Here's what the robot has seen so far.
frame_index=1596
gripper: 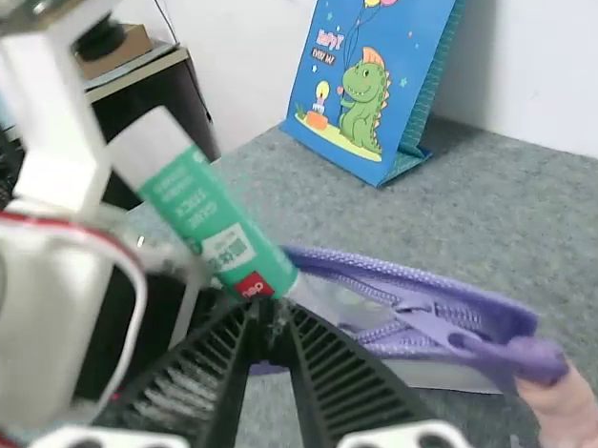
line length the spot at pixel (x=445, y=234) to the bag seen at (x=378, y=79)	16.5 centimeters
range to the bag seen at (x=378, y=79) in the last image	41.9 centimeters
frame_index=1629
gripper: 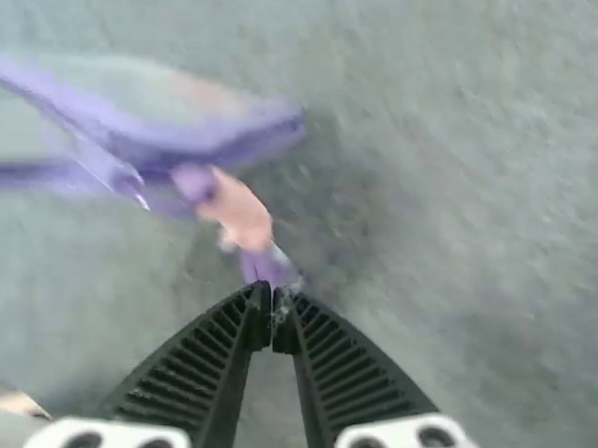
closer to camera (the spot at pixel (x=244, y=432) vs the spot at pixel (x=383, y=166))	the spot at pixel (x=244, y=432)
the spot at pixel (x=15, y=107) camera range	35.2 centimeters
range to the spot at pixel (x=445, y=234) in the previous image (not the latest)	37.6 centimeters
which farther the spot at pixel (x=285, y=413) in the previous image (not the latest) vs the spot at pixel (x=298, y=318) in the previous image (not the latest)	the spot at pixel (x=285, y=413) in the previous image (not the latest)
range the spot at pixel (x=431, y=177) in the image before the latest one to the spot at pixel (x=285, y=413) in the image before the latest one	26.7 centimeters
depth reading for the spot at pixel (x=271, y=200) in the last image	29.9 centimeters
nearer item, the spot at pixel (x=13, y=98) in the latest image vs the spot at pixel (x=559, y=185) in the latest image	the spot at pixel (x=559, y=185) in the latest image
